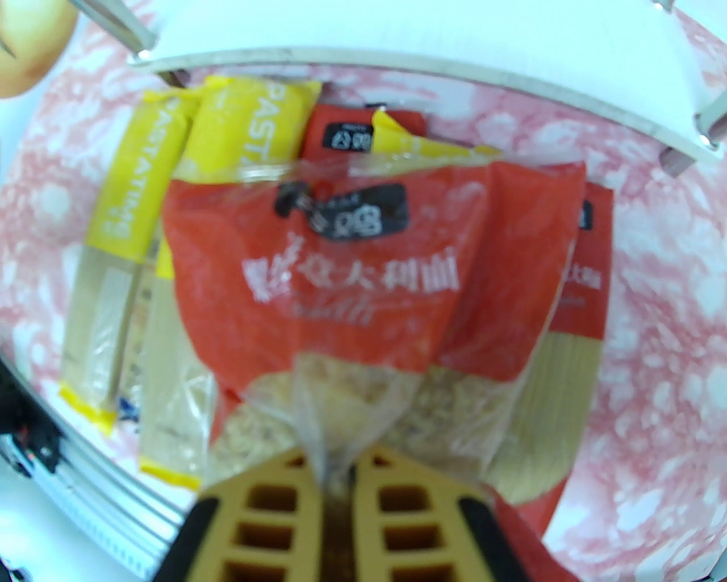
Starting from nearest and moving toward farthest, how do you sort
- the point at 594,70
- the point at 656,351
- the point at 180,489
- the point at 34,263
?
the point at 594,70, the point at 656,351, the point at 180,489, the point at 34,263

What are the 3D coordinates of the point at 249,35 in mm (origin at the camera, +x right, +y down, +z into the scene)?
(-66, -173, 226)

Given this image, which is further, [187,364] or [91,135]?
[91,135]

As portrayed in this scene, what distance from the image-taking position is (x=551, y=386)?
0.19 metres

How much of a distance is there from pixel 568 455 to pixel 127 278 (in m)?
0.34

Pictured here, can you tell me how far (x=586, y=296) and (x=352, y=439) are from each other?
0.593ft

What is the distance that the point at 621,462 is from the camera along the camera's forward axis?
0.19 m

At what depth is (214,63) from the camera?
24.4 cm

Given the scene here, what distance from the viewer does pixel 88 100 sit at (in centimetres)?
35.5

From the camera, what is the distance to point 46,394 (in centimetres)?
29.7

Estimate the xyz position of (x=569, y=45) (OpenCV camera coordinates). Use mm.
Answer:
(152, -152, 176)

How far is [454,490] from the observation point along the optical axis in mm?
62

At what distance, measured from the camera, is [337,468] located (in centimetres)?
7.4

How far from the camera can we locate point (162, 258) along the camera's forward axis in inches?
9.15

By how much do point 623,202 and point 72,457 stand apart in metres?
0.55

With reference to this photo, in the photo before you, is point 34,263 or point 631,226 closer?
point 631,226

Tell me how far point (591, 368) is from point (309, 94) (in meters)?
0.26
